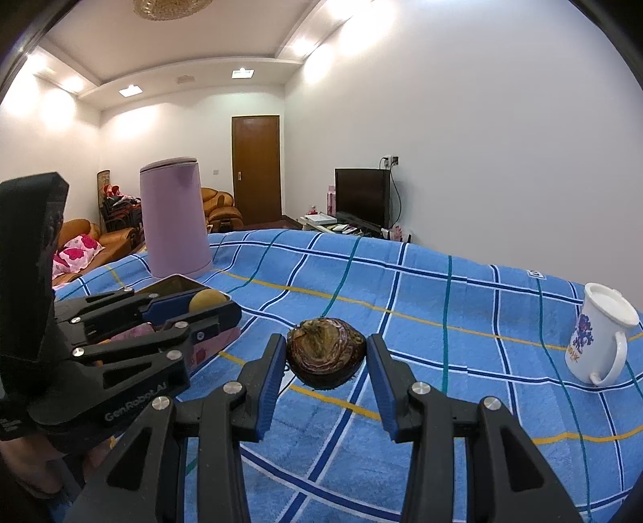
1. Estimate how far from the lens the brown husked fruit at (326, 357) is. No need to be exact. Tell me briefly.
About 112 millimeters from the camera.
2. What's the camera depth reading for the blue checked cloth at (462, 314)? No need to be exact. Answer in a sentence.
Its depth is about 295 millimeters.
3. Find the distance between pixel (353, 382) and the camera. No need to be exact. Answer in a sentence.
Pixel (353, 382) sits about 206 millimeters away.
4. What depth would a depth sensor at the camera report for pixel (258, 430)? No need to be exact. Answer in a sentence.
I'd say 62 millimeters.
